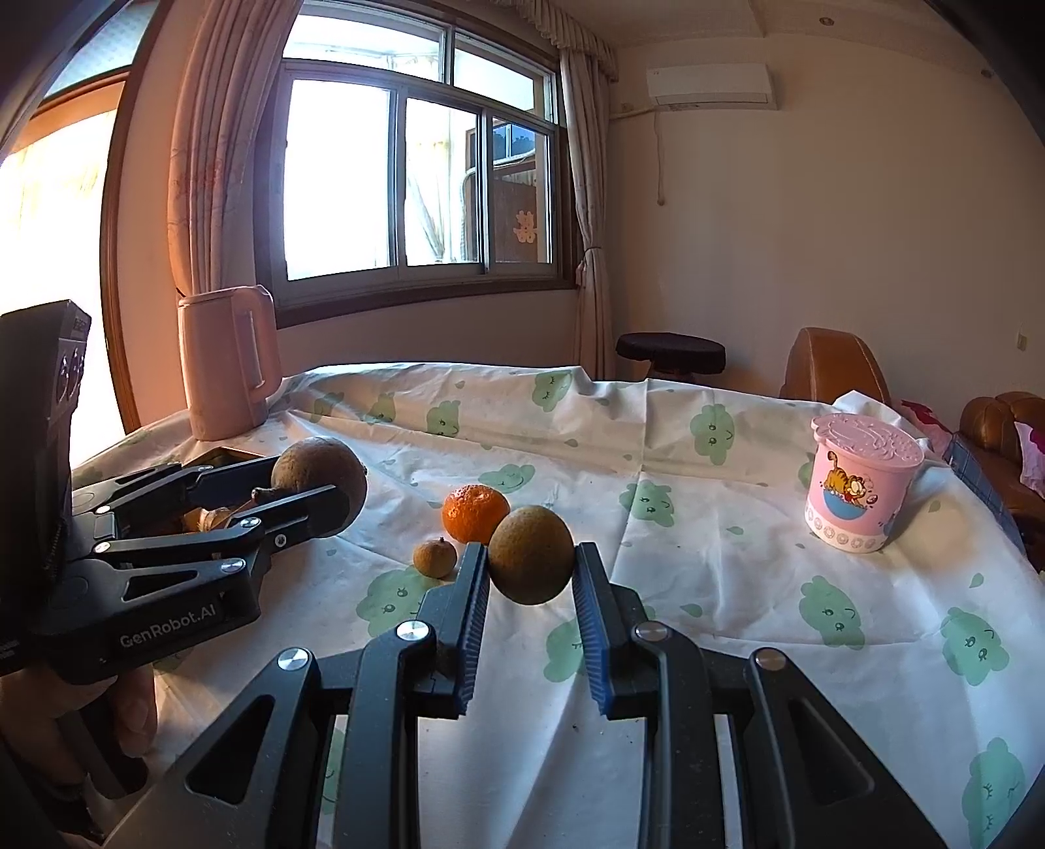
<question>I'm curious how wide the small brown fruit near (x=531, y=546) is.</question>
<answer>About 1.0 inches.</answer>
<question>Work out how far the pink cartoon cup near (x=865, y=464) is from the camera's viewpoint.</question>
<answer>Close to 7.9 inches.</answer>
<question>Say how far the pink cartoon cup near (x=865, y=464) is from the brown kiwi near (x=317, y=461).</question>
<answer>12.8 inches or so.</answer>
<question>Work out which of the brown kiwi near (x=317, y=461) and the small brown fruit near (x=531, y=546) is closer to the camera.</question>
<answer>The small brown fruit, I think.</answer>
